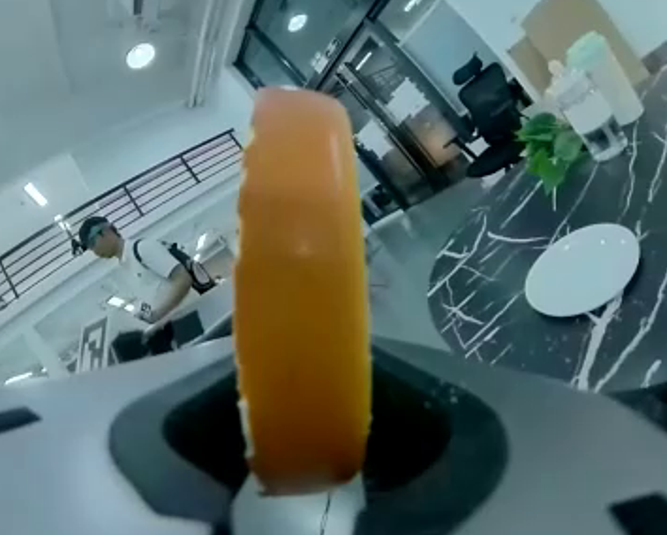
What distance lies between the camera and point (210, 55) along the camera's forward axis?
394.6 centimetres

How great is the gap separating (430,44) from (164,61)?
4.638m

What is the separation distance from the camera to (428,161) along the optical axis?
374.3 cm

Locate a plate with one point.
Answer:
(585,272)

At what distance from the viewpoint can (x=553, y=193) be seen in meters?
0.491

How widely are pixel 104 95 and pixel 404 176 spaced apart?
5479mm

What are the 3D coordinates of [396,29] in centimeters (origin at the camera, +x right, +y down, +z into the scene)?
(88.5, -294.5, 277.3)

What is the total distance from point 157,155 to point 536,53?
5.948 meters

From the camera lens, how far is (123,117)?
13.734ft

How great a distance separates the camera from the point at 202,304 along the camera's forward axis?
19.5 cm

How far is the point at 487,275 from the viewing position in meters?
0.486

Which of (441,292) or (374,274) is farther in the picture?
(374,274)

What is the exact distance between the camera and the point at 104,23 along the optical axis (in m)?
2.426

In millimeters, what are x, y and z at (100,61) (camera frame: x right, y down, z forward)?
(-3823, -3157, 2935)

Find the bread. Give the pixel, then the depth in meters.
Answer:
(300, 283), 0.062 meters

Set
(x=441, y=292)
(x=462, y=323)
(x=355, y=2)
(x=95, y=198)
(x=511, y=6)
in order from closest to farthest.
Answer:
1. (x=462, y=323)
2. (x=441, y=292)
3. (x=511, y=6)
4. (x=355, y=2)
5. (x=95, y=198)

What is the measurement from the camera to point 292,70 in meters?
3.945

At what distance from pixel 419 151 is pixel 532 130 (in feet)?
11.210

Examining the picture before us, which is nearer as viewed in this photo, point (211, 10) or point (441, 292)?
point (441, 292)
